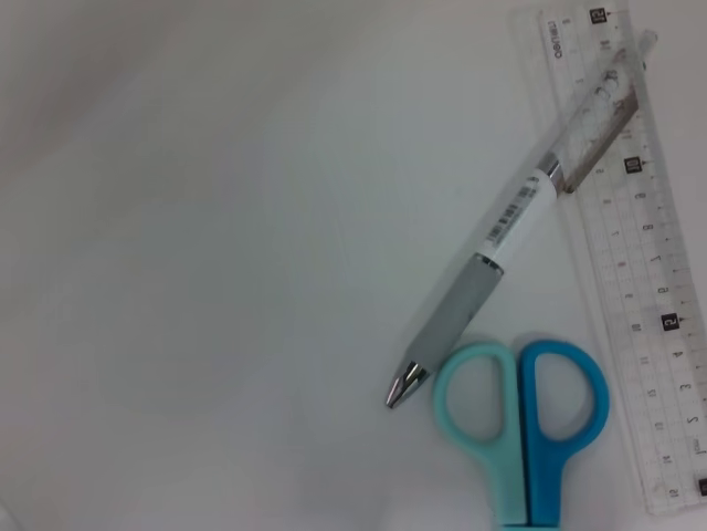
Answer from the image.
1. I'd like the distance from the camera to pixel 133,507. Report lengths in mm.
Relative to the camera, pixel 133,507 sits at a depth of 216 millimetres.
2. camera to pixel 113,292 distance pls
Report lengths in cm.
Pixel 113,292 has a depth from the camera of 23.0 centimetres.
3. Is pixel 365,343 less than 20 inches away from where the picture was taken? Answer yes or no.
Yes
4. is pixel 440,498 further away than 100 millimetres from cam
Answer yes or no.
Yes
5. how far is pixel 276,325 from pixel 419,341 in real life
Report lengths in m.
Pixel 419,341 and pixel 276,325 sit about 0.048 metres from each other.
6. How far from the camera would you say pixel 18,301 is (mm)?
The distance from the camera to pixel 18,301 is 232 millimetres.
